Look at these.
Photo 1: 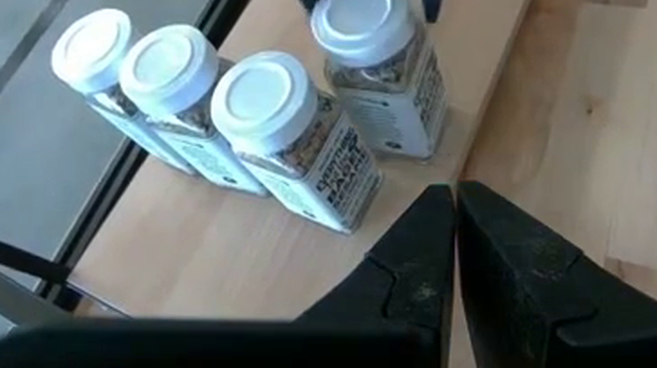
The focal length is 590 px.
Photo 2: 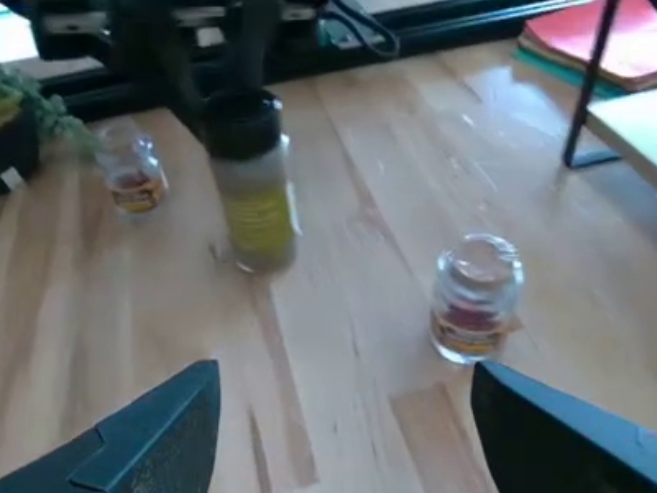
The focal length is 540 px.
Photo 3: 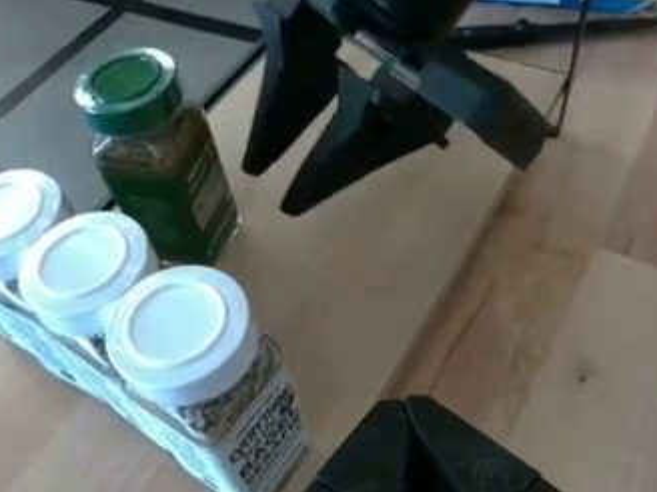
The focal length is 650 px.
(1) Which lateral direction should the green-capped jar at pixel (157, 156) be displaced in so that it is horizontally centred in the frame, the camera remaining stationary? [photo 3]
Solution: right
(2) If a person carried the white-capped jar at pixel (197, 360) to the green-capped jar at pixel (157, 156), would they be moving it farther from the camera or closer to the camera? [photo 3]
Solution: farther
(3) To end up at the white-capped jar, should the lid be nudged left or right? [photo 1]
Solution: right
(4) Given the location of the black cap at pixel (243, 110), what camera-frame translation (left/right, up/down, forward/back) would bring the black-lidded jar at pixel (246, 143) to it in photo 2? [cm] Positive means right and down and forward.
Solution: [-0.2, -1.8, 0.2]
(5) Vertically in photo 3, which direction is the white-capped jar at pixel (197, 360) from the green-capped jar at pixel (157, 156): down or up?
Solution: down
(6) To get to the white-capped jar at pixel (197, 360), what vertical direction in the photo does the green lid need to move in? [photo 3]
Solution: down
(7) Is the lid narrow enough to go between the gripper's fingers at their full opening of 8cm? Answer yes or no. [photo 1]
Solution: Yes.
